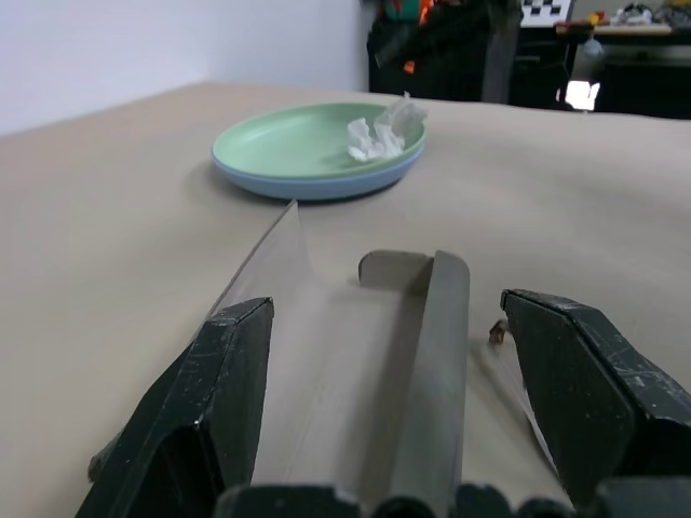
The distance from the camera to the surface at 211,423 is 0.06 m.
The segment joining the blue plate at 270,181 and the surface at 332,278 has a length of 0.11 m.
The camera is separated from the blue plate at 270,181 by 0.31 m.
From the viewpoint of this photo, the surface at 294,157 is 0.39 m away.
In this image, the depth of the surface at 227,312 is roughly 0.09 m.
The estimated distance from the surface at 227,312 to the surface at 587,392 is 0.07 m.
Depth-wise, the surface at 225,210 exceeds the surface at 332,278 by 0.08 m.
For the surface at 587,392 versus the surface at 168,203, the deeper object is the surface at 168,203.
